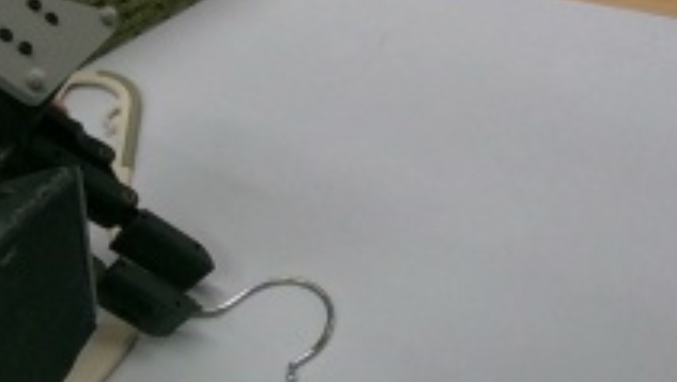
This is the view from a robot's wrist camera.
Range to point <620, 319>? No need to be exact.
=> 26 centimetres
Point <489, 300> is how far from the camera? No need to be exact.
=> 28 centimetres
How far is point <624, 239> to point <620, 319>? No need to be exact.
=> 4 centimetres
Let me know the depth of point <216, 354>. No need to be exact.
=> 28 centimetres
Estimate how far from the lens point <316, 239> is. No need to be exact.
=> 32 centimetres
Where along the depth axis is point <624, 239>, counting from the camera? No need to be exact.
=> 29 centimetres
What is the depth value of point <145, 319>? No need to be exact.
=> 28 centimetres
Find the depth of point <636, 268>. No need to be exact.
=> 28 centimetres
